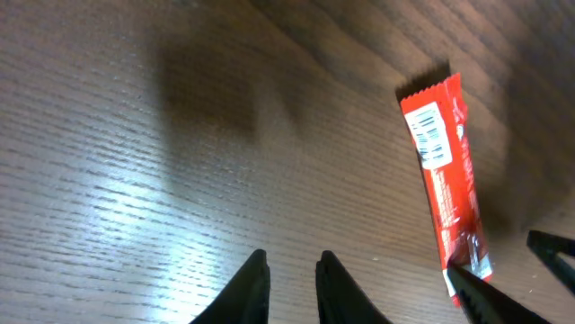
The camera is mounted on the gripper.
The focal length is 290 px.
Operator: With 12 o'clock as straight ahead, which is closer to the direction of the barcode for a viewer at the camera looking where it looks: 9 o'clock or 3 o'clock?
Robot: 3 o'clock
Operator: With respect to the barcode, does a leftward slide of the gripper in the camera image move it away from it or toward it?
Robot: away from it
